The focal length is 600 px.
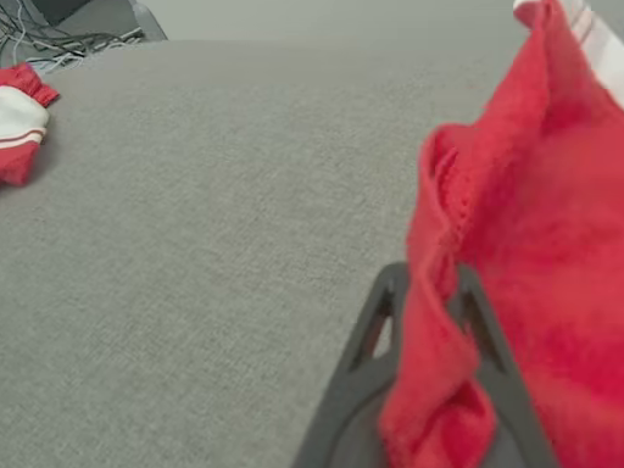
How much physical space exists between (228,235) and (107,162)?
0.450 ft

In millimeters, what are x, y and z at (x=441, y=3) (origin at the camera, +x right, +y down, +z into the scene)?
(143, -257, 650)

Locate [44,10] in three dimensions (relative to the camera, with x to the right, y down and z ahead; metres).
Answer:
(-0.803, -0.684, 2.005)

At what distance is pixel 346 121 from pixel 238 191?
6.8 centimetres

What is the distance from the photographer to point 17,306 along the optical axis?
292mm

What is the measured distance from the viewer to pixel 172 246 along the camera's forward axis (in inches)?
11.01

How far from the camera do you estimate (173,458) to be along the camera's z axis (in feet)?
0.634

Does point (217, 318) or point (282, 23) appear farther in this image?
point (282, 23)

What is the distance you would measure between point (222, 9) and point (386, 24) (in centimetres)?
30.5

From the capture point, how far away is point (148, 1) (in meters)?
1.044

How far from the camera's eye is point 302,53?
1.387 ft

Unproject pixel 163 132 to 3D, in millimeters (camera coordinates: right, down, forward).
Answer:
(-86, -61, 380)

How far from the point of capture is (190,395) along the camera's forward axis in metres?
0.209

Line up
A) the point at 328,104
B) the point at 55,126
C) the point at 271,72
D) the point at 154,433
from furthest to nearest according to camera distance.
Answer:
the point at 55,126
the point at 271,72
the point at 328,104
the point at 154,433

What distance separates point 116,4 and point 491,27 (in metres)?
1.662

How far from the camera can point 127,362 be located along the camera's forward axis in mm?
234

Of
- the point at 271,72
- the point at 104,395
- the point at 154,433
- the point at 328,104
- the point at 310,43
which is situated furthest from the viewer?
the point at 310,43

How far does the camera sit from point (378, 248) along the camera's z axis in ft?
0.743

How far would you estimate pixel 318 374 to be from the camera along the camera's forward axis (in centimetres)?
19.2

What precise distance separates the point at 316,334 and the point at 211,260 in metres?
0.073

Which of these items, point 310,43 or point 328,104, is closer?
point 328,104

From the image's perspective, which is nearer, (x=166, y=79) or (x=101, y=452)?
(x=101, y=452)
